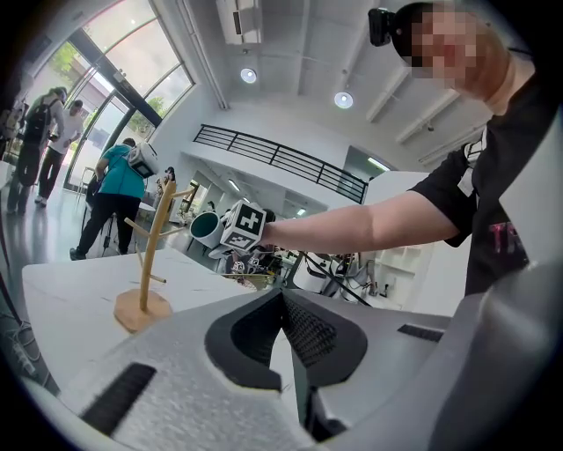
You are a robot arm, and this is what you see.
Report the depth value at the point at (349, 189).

3.582 meters

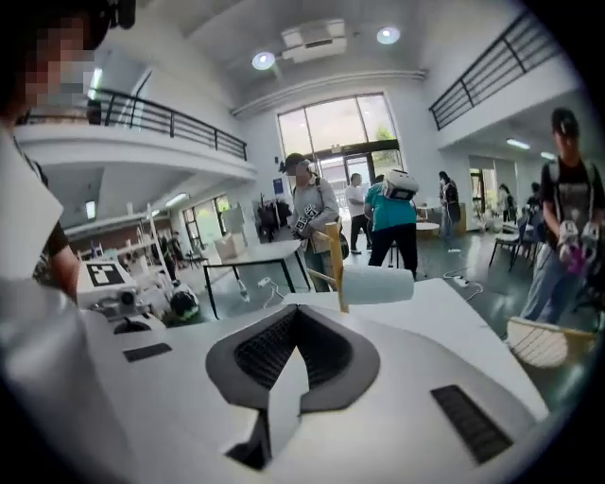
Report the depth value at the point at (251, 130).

3.686 meters

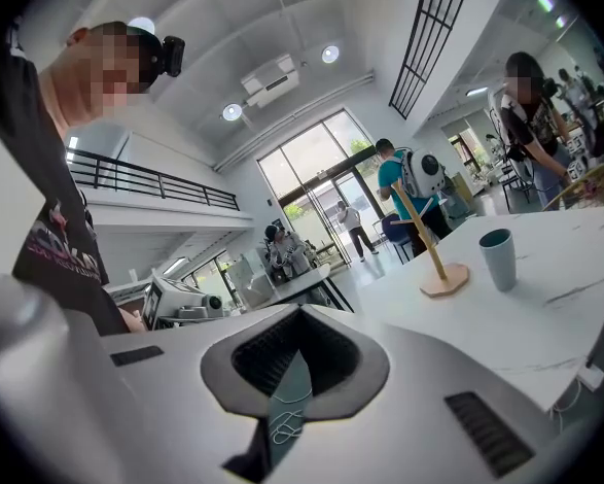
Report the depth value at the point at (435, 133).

3.048 meters

